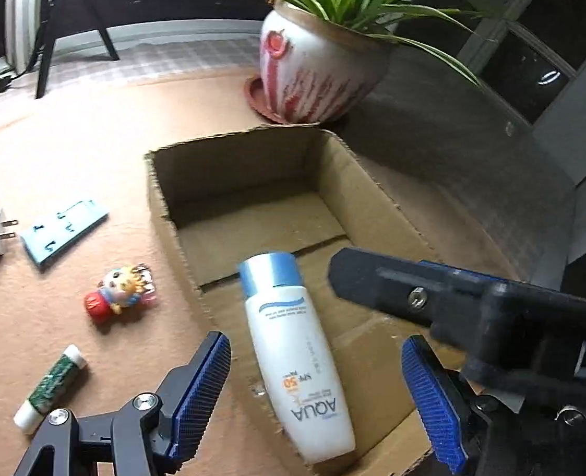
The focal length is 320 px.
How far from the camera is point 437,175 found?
17.84 inches

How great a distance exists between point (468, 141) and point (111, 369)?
728mm

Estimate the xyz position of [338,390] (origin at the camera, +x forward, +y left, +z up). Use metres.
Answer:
(0.183, -0.027, -0.094)

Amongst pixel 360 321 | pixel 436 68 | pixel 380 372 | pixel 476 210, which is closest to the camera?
pixel 380 372

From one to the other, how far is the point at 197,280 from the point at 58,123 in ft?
0.864

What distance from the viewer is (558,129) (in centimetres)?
98.4

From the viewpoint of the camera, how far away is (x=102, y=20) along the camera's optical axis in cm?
32.8

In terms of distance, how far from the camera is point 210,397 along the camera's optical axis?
9.2cm

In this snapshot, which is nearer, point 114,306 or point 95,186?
point 114,306

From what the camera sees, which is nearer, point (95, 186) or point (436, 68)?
point (95, 186)

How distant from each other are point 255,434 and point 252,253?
0.453 ft

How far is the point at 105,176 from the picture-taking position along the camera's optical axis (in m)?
0.261

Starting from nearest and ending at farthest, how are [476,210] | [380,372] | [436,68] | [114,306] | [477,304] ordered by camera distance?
[477,304], [114,306], [380,372], [476,210], [436,68]

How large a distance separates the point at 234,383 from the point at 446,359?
177 millimetres

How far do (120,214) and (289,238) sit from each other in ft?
0.486

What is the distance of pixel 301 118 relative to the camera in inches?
14.83

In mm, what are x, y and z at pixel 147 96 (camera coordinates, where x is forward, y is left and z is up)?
(349, 185, 179)

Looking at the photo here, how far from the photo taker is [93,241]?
22.2 centimetres

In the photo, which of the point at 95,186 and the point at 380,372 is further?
the point at 95,186

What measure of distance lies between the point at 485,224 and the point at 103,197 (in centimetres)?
49.3

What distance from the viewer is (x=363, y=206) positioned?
281 millimetres

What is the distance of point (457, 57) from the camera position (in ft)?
3.892

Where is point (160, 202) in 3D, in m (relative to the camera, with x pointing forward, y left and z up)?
(0.184, 0.081, 0.022)
